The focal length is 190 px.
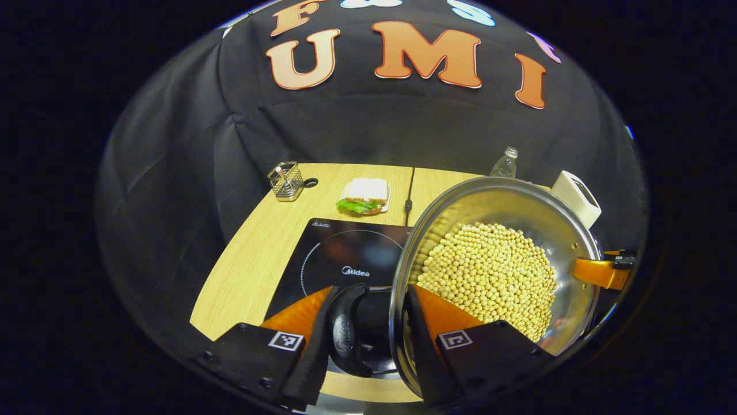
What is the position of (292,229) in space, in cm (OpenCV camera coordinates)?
(-17.0, 5.1, 38.2)

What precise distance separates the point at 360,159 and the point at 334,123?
18.2cm

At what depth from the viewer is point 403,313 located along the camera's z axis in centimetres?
10.4

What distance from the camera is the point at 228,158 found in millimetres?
566

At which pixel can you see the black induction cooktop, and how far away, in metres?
(340, 253), 0.291 metres

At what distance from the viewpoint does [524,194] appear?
164mm

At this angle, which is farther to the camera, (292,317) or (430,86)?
(430,86)

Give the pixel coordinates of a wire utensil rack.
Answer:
(286, 180)

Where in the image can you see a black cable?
(410, 190)

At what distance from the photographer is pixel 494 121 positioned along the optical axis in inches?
18.24

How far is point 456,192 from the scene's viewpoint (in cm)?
16.5

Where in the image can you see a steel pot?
(567,230)

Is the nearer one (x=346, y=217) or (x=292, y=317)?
(x=292, y=317)

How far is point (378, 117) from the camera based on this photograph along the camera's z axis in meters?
0.526

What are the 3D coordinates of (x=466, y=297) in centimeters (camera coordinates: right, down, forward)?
(9.9, 10.1, 14.4)

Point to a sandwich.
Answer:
[364,196]

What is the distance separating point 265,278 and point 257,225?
0.580 ft

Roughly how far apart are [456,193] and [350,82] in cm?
53.4

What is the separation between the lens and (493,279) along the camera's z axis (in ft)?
0.493

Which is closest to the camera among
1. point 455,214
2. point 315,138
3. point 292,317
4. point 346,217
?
point 292,317

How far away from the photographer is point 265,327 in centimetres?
6.6

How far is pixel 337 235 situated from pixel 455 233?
7.99 inches
